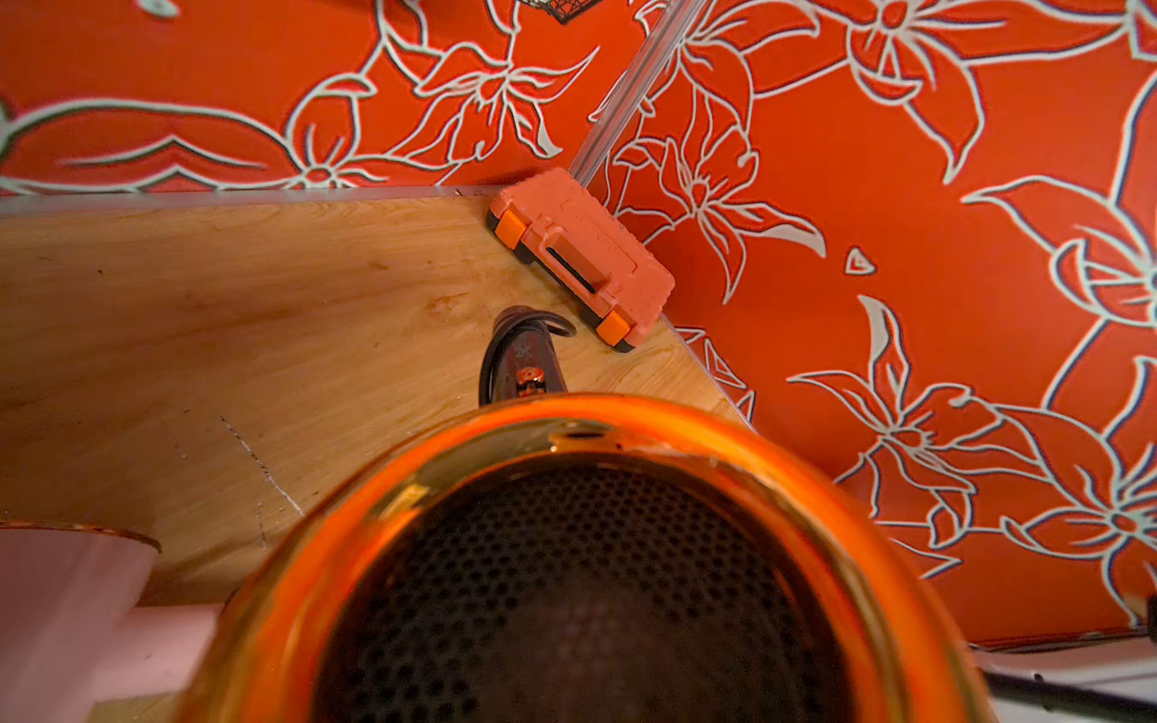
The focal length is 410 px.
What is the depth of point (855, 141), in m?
0.554
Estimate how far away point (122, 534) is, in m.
0.194
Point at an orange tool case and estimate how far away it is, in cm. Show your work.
Position in the image: (548, 219)
Endpoints: (511, 185), (655, 322)
Size in pixels = √((655 - 511)² + (322 - 185)²) = 199 px
Real size ≈ 26.3 cm
Distance from the camera = focal length · real size / size in pixels = 410 · 26.3 / 199 = 54.2 cm
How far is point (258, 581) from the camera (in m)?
0.064
